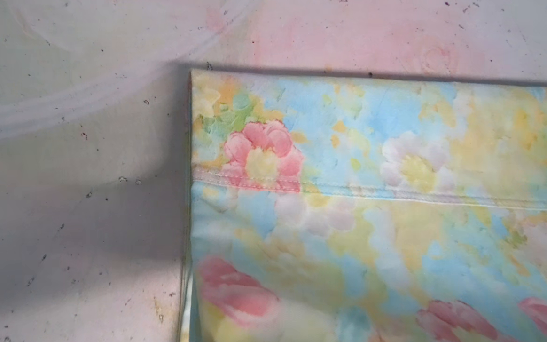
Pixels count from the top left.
Next, the distance between the surface at (436, 295) and the surface at (292, 33). In inches, please.
Answer:
About 7.1 inches.
Distance of the surface at (205, 111) from the lens? In inches, please.
Answer:
About 7.6 inches.
Depth-wise, the surface at (424, 324) or the surface at (292, 33): which comes first?
Answer:
The surface at (424, 324).
For this image, determine the depth of the surface at (473, 10). In inches, please.
Answer:
About 11.7 inches.
What's the 3D distance the surface at (205, 111) to the surface at (233, 70)? In inches, please.
Answer:
About 1.4 inches.
I want to know how far the surface at (228, 20) is from the camera. In inches, please.
Answer:
About 8.5 inches.
